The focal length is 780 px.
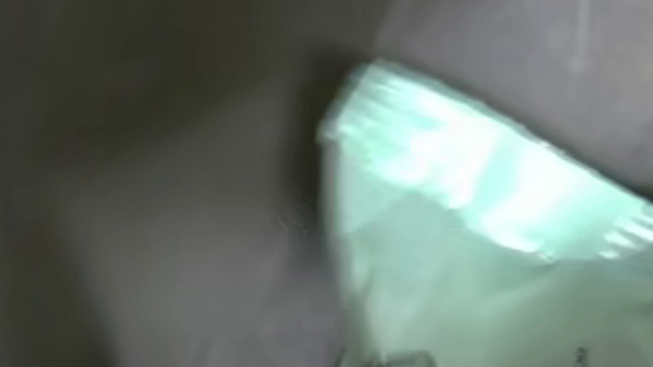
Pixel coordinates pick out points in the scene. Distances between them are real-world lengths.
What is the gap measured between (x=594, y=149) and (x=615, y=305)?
18mm

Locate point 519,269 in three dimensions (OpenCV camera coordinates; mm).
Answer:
(23, 10, 89)

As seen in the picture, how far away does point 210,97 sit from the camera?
0.091m

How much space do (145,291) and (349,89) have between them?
3.5 cm

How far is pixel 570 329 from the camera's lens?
0.283ft

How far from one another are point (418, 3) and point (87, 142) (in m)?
0.040

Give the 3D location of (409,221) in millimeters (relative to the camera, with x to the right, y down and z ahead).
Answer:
(10, 4, 91)

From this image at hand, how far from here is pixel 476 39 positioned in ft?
0.281

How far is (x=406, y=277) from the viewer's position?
0.301ft

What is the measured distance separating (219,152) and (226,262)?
14 millimetres

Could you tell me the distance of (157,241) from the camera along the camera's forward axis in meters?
0.097

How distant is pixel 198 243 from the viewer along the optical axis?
0.317ft

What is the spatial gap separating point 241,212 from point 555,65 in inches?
1.58

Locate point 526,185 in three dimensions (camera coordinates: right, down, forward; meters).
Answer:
(0.023, 0.000, 0.088)

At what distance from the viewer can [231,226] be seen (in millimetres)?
96

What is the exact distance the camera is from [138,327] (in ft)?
0.331

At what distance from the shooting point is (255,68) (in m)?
0.090

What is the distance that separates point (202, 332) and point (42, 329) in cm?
1.9
